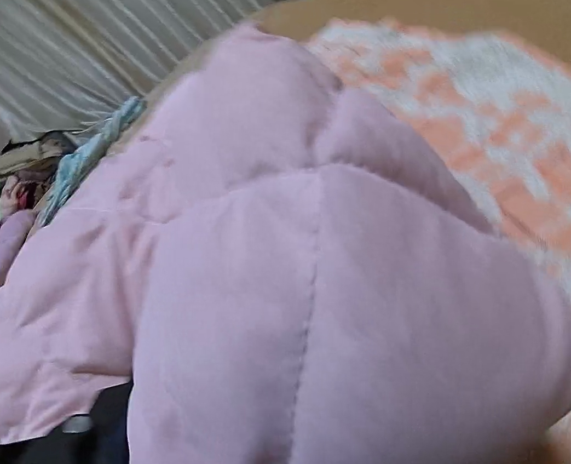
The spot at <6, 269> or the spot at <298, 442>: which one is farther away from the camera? The spot at <6, 269>.
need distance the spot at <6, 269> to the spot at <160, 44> About 1946 mm.
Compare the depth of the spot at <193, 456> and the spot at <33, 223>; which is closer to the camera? The spot at <193, 456>.
